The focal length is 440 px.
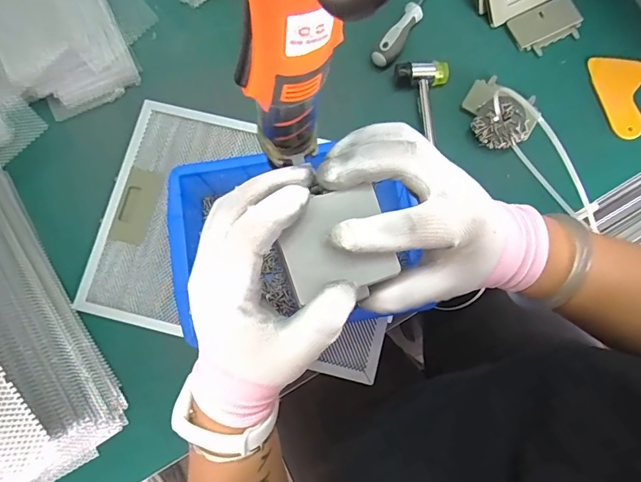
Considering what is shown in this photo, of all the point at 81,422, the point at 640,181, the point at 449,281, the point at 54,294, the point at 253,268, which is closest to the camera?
the point at 253,268

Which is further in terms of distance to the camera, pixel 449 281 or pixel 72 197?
pixel 72 197

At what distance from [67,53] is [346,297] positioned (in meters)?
0.44

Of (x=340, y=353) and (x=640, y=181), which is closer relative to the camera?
(x=340, y=353)

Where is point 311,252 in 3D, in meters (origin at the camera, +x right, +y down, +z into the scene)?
(-0.004, 0.007, 0.241)

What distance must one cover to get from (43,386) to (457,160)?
19.10 inches

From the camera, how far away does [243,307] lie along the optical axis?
23.2 centimetres

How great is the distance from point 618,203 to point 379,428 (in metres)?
0.71

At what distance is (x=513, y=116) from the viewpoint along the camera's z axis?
0.48 metres

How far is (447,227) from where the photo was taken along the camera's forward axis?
0.789ft

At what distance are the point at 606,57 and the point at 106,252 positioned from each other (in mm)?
628

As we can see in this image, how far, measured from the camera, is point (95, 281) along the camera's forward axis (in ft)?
1.65

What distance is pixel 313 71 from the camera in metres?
0.20

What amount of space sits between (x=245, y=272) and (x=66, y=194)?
1.322 ft

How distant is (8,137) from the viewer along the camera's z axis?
1.786 ft

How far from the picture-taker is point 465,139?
0.51 meters

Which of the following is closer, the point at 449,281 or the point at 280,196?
the point at 280,196

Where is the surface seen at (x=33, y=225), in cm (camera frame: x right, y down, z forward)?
(-32.7, -1.6, 52.4)

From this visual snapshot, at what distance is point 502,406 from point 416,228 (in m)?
0.14

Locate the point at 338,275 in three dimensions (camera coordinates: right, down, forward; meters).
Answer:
(0.011, 0.019, 0.243)

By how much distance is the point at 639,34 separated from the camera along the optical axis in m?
0.54

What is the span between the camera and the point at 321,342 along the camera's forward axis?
0.23 m

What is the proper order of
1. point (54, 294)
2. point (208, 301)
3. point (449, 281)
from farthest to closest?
point (54, 294)
point (449, 281)
point (208, 301)
